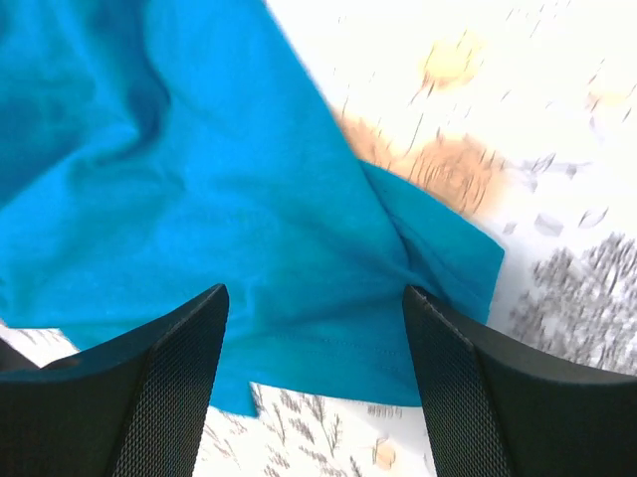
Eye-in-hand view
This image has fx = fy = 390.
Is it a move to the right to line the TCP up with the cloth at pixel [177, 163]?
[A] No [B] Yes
A
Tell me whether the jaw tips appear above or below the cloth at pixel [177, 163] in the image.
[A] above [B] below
B
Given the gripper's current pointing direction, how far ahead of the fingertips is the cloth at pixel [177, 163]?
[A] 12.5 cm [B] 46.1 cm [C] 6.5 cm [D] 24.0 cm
C
